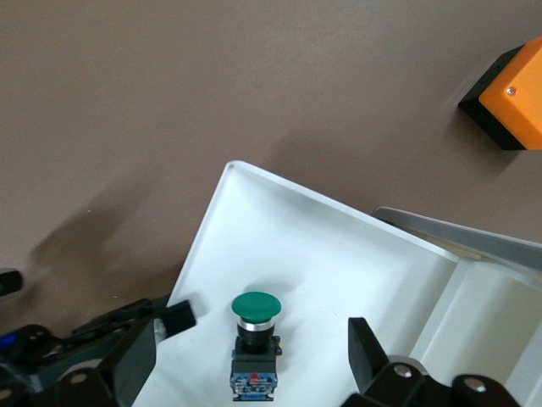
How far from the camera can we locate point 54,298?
345mm

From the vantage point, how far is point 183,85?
12.78 inches

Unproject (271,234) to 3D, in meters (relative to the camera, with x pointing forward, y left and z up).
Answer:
(0.266, 0.001, -0.024)

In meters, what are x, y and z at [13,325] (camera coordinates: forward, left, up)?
(0.347, 0.277, -0.128)

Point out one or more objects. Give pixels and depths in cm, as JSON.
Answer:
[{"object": "button", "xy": [255, 316], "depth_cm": 24.1}]

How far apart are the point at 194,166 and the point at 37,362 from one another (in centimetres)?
20.3

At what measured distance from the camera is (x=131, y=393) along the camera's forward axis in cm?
12.4

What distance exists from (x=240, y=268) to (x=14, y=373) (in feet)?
0.55

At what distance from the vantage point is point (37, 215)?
13.10 inches

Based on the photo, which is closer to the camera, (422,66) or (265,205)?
(265,205)

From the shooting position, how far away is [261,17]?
0.32 metres

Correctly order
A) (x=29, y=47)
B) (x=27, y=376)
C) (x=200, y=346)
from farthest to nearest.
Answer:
(x=29, y=47), (x=200, y=346), (x=27, y=376)

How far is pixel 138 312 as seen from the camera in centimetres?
27.8

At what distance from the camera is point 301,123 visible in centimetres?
33.6

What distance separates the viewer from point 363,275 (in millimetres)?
275

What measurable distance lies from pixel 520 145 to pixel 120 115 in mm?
398

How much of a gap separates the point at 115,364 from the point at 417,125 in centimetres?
34.0
